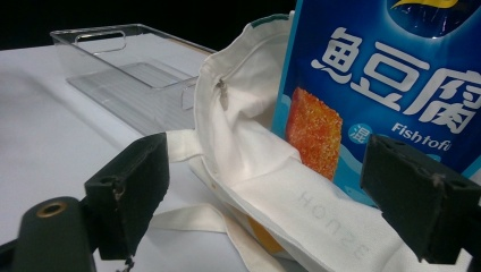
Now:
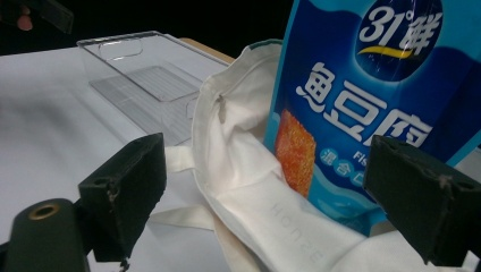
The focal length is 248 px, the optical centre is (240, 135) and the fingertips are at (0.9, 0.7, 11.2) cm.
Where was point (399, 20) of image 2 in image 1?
out of view
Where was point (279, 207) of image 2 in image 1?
[308, 197]
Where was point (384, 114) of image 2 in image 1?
[426, 77]
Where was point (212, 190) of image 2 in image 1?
[225, 182]
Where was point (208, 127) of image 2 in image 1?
[210, 113]
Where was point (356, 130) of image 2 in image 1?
[392, 99]
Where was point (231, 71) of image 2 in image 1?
[232, 52]
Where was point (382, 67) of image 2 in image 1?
[422, 21]
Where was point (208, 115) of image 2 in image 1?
[209, 100]
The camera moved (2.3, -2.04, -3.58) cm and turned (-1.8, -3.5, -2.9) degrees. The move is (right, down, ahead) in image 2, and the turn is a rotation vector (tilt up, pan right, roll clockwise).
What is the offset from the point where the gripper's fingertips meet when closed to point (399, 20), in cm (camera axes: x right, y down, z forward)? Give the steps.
In image 1: out of view, so can't triangulate
Depth ≈ 16.6 cm
Right of the camera ≈ 10.8 cm
Down from the camera ≈ -7.8 cm
Offset = (right, down, depth) − fingertips = (10.8, -7.8, 16.6) − (0.9, 0.7, 11.2) = (9.9, -8.5, 5.4) cm
Would the fingertips close on that exact spot? no
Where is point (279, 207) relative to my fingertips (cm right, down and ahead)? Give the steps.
In image 1: (308, 197)
Lens distortion: small
Without the rotation = (308, 197) rotated by (1.8, 3.5, 2.9) degrees = (321, 194)
Disparity in x = 321 − 279 = 42 px
Pixels from centre = 321 − 240 = 81 px
Depth = (focal length × move right − pixels from centre × move ahead) ÷ disparity = (248 × 2.3 − 81 × (-3.58)) ÷ 42 = (570.4 − (-289.98)) ÷ 42 = 860.38 ÷ 42 = 20.5 cm
Right of the camera = (x − centre x) × depth ÷ focal length = (279 − 240) × 20.5 ÷ 248 = 3.2 cm
Down from the camera = (y − centre y) × depth ÷ focal length = (207 − 135) × 20.5 ÷ 248 = 6.0 cm
Offset = (right, down, depth) − fingertips = (3.2, 6.0, 20.5) − (0.9, 0.7, 11.2) = (2.3, 5.3, 9.3) cm
Would the fingertips close on that exact spot? no
